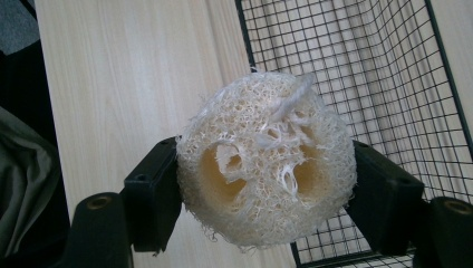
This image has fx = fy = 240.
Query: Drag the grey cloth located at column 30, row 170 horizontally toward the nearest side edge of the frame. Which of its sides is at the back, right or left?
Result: right
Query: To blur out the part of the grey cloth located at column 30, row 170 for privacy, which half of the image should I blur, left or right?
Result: left
